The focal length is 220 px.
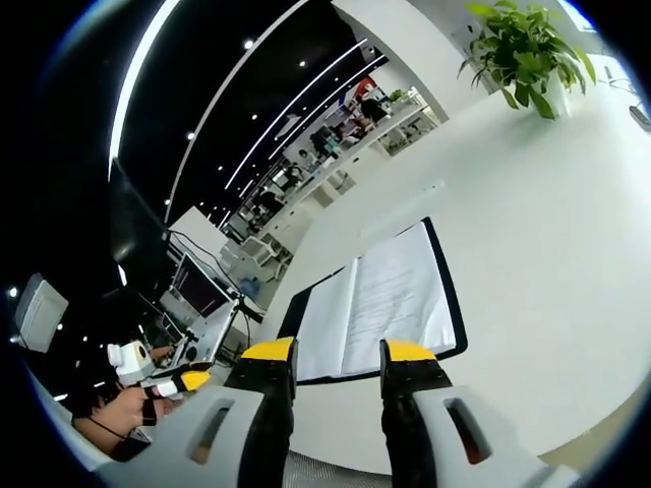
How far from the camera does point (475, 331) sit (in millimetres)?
205

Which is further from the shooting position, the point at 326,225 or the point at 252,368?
the point at 326,225

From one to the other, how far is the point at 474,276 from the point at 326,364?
288 mm

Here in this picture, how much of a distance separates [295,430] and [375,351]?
210 mm

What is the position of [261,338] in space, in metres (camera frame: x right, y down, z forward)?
(-0.245, 0.301, 0.651)

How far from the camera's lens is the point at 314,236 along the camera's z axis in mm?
1023

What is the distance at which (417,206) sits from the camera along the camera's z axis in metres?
0.516

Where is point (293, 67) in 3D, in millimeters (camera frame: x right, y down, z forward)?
(-815, -3587, 3068)

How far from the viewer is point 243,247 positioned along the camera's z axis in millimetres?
3456

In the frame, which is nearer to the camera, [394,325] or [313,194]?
[394,325]

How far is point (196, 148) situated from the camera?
3.092 meters

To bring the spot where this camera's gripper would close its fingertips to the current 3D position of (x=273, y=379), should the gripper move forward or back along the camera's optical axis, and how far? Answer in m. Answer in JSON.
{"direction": "back", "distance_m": 0.058}

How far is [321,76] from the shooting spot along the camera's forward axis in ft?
12.935

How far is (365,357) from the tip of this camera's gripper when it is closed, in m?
0.204

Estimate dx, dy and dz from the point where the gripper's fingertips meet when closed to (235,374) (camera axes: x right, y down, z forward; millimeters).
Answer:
(-43, -12, -58)

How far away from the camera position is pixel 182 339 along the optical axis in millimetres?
1155

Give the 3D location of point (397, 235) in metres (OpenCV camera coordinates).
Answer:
(0.149, -0.032, 0.497)

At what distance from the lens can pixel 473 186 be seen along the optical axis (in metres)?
0.388

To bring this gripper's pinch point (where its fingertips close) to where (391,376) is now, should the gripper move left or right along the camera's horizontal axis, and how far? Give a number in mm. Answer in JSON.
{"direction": "right", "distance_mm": 19}

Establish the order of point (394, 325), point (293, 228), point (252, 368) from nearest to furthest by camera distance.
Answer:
point (252, 368), point (394, 325), point (293, 228)

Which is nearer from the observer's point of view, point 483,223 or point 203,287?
point 483,223

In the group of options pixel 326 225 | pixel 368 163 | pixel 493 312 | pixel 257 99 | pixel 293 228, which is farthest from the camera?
pixel 257 99

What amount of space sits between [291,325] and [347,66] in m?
7.053

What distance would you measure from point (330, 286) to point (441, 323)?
0.353m

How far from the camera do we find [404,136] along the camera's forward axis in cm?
398.5

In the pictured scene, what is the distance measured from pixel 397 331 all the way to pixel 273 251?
3.197m

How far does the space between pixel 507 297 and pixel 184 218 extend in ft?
17.593
